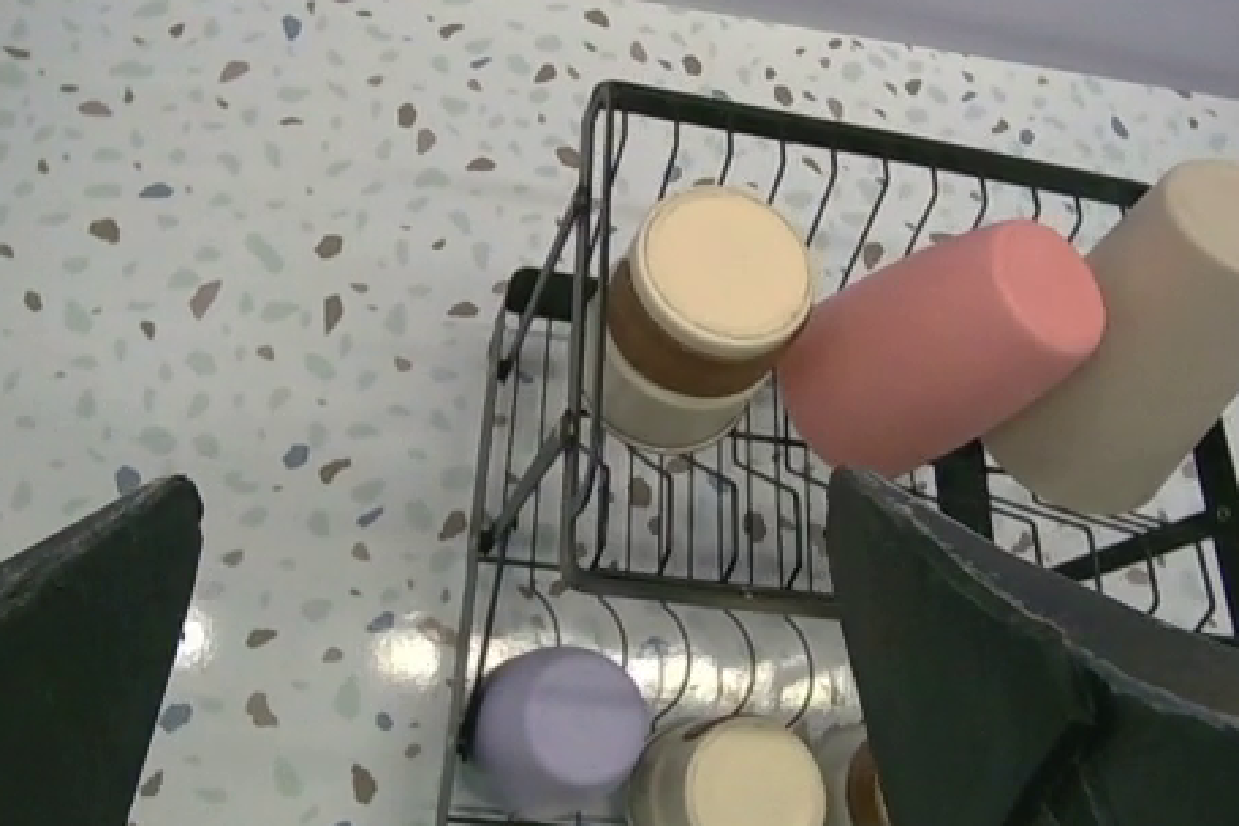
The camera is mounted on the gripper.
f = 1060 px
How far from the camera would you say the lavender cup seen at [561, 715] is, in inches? around 16.9 inches
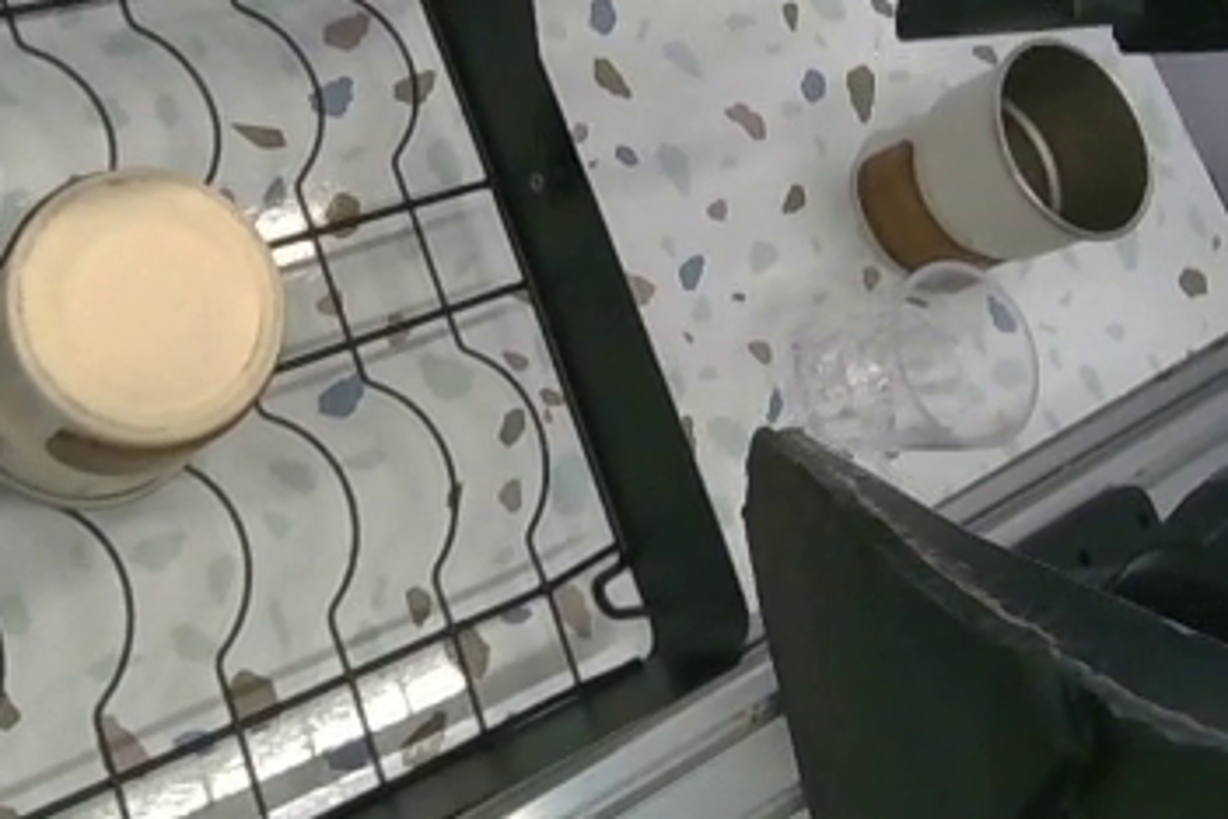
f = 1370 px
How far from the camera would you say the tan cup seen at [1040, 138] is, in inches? around 21.2 inches
